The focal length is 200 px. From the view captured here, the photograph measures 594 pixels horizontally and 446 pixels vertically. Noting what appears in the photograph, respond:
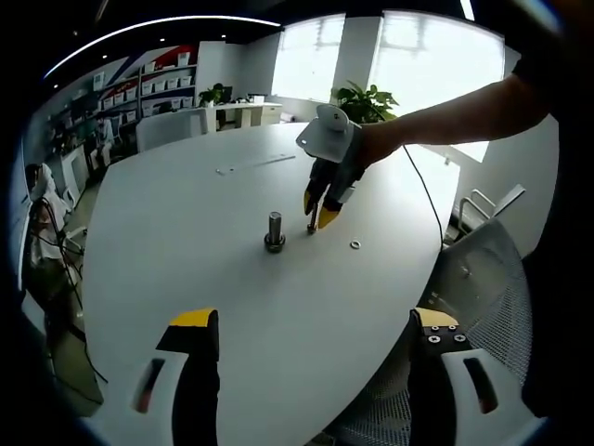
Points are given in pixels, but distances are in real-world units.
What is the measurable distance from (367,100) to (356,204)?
68.5 cm

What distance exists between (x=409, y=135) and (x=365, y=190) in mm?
311

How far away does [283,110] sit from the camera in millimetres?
3628

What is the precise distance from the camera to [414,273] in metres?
0.326

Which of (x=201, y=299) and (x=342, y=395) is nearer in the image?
(x=342, y=395)

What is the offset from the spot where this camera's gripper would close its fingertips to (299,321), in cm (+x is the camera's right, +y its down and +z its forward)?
(-1.7, 6.4, 11.8)

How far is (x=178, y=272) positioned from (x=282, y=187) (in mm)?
337

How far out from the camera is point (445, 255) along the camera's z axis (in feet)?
1.214

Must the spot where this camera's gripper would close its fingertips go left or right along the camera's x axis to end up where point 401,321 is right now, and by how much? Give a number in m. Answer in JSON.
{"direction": "right", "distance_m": 0.132}

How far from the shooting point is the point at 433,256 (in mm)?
369

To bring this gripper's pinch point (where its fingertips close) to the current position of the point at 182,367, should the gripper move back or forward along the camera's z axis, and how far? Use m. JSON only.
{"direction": "back", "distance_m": 0.065}

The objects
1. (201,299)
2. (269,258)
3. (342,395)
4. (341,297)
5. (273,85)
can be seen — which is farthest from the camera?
(273,85)

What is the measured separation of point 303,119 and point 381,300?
384.2 centimetres

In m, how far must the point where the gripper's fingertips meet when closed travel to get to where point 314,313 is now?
0.143

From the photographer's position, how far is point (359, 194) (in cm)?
53.7

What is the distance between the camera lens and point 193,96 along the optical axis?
11.584 ft

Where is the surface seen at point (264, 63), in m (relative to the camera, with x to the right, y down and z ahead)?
(-1.074, -3.905, 3.388)

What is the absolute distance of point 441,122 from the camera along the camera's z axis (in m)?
0.227

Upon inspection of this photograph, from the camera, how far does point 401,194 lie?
0.592 metres

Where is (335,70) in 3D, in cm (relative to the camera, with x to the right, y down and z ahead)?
(42.2, -259.6, 246.3)

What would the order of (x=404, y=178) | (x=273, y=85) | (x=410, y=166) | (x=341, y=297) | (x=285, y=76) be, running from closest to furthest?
(x=341, y=297) → (x=404, y=178) → (x=410, y=166) → (x=285, y=76) → (x=273, y=85)

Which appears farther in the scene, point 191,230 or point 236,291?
point 191,230

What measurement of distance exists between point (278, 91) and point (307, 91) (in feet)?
2.857

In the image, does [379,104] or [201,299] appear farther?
[379,104]

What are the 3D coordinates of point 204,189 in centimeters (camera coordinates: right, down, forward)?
(-27.4, -10.0, 45.2)

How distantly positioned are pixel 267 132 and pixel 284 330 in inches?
41.50

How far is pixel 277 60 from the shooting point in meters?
3.181
